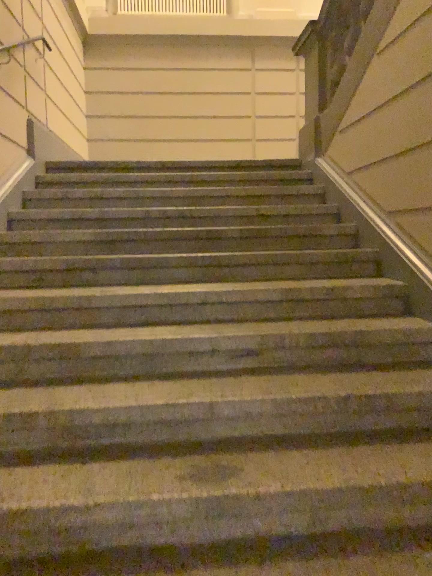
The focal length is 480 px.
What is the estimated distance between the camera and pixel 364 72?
2.89 meters

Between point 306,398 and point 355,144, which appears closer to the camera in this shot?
point 306,398

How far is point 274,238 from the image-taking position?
305cm

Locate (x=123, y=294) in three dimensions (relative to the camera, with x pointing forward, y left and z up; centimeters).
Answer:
(235, 45, -6)

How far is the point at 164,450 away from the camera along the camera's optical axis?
163cm

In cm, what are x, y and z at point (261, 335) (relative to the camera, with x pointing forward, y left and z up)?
(206, -20, -23)

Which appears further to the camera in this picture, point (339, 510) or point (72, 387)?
point (72, 387)

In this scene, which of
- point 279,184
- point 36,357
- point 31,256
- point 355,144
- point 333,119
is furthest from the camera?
point 279,184

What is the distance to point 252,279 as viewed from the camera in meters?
2.56

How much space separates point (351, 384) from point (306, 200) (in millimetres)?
2121

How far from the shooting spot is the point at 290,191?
12.4 ft

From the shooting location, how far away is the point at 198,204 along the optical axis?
3508 millimetres

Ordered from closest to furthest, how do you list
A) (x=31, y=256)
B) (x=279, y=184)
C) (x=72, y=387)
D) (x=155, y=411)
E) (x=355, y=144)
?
(x=155, y=411), (x=72, y=387), (x=31, y=256), (x=355, y=144), (x=279, y=184)

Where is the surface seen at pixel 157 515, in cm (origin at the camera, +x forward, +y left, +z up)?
(132, 16, -64)

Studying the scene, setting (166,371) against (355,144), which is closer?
(166,371)

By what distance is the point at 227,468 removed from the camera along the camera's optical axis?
1485 millimetres

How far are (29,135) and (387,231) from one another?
2506mm

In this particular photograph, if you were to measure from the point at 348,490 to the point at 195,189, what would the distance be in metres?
2.80

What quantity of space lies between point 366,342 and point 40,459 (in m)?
1.36

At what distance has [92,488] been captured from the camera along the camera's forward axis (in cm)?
138

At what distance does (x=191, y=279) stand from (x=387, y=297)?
99 centimetres

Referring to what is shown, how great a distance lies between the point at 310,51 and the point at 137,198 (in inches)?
75.4

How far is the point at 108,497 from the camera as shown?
1329mm
